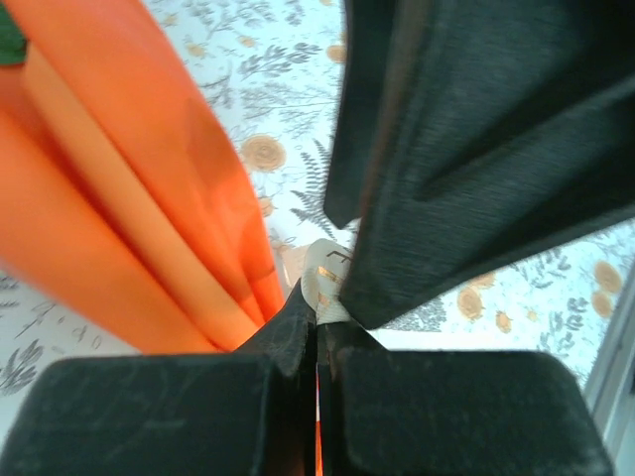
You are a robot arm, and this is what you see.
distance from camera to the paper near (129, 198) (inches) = 7.9
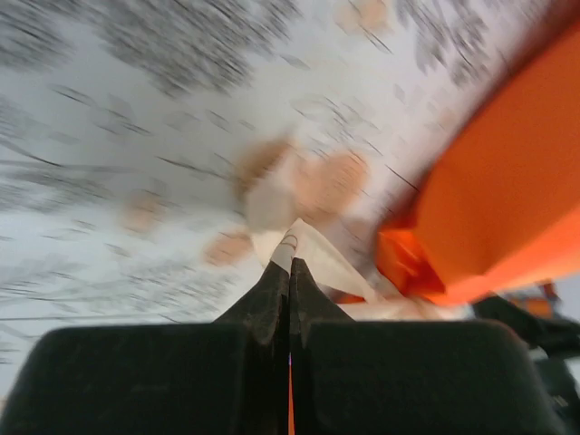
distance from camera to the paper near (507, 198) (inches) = 7.2
